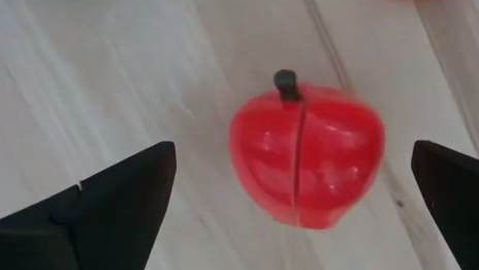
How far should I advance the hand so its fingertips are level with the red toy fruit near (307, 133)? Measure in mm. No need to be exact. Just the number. 6
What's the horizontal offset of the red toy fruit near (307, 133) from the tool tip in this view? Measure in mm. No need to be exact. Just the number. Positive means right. 3
